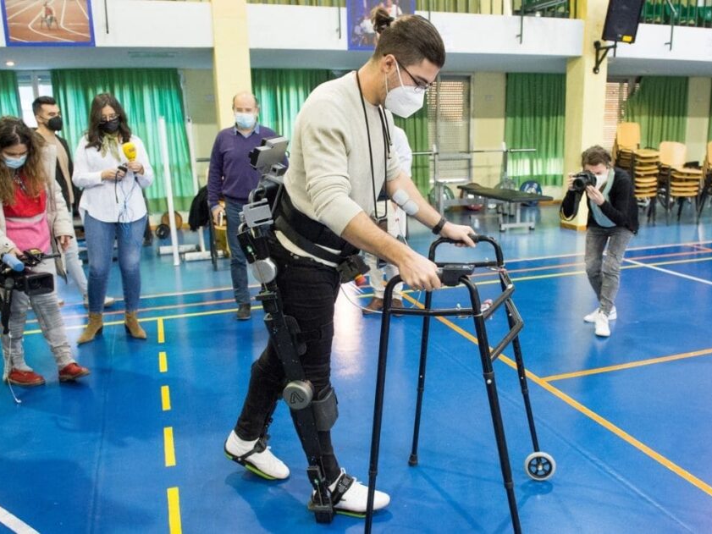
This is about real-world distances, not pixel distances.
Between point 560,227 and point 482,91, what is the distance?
143 inches

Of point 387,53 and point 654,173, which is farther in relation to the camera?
point 654,173

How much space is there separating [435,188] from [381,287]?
561 centimetres

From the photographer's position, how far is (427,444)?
285cm

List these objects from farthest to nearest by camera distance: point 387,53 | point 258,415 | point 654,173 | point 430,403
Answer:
point 654,173
point 430,403
point 258,415
point 387,53

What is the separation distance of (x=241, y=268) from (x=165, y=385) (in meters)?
1.35

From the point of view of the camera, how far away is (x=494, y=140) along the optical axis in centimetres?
1187

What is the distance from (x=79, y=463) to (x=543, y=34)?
812cm

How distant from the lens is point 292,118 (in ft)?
33.7

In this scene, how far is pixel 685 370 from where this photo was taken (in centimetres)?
367

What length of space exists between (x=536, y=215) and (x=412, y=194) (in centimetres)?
885

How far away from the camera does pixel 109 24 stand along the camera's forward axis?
21.9ft

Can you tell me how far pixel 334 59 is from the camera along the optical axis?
8.81m

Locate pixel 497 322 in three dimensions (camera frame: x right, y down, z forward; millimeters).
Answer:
(1110, 439, 4681)

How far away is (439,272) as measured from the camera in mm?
1817

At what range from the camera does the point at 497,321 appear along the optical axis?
472cm

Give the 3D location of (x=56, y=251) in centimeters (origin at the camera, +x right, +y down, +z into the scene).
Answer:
(-189, -10, 370)

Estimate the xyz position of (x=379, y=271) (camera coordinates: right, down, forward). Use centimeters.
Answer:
(20, 4, 511)

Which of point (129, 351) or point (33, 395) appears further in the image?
point (129, 351)

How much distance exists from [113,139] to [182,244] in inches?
179

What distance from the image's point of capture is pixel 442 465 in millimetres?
2668

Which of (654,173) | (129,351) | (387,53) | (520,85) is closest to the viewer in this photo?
(387,53)

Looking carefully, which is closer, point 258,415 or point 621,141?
point 258,415
